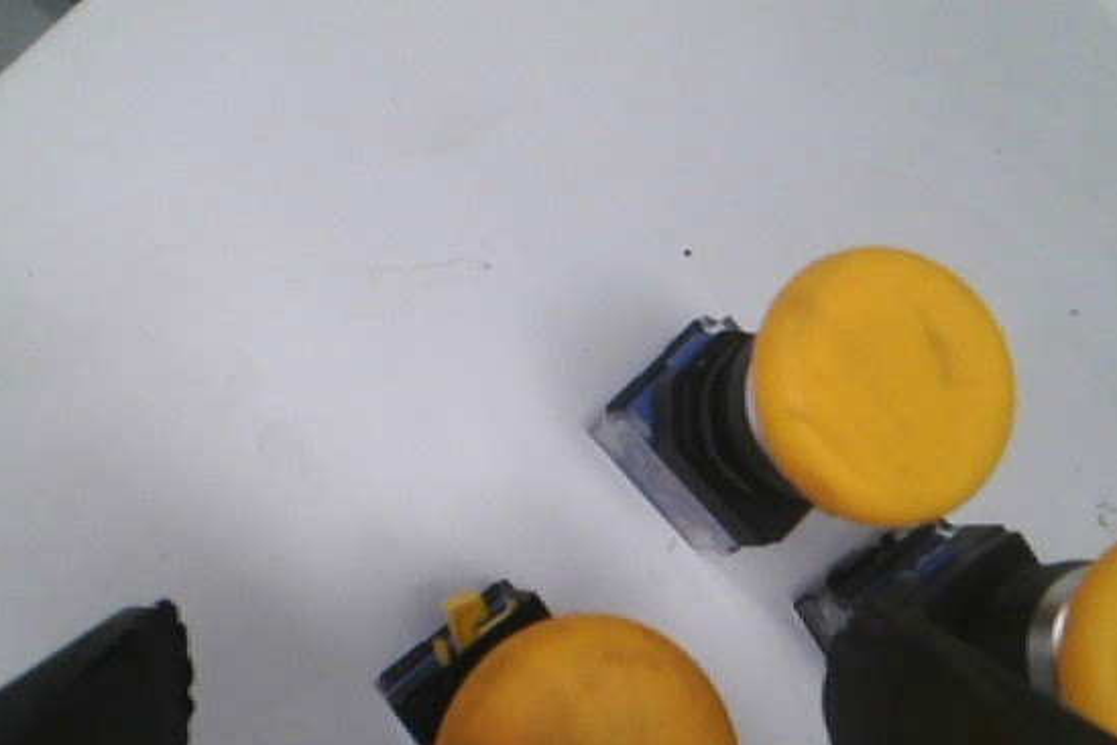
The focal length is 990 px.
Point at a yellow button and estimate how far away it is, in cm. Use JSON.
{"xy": [882, 361], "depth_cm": 13.5}
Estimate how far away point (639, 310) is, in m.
0.209
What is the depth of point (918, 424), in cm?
13.5
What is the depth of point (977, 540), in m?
0.180
